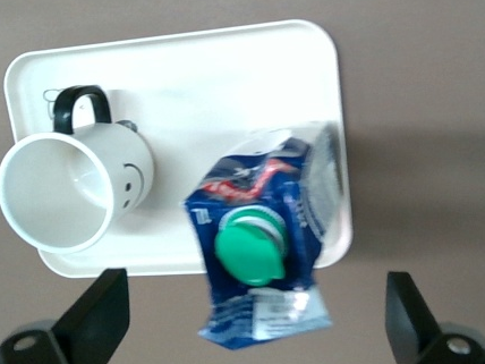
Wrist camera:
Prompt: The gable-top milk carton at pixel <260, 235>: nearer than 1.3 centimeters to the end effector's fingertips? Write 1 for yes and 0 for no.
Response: 0

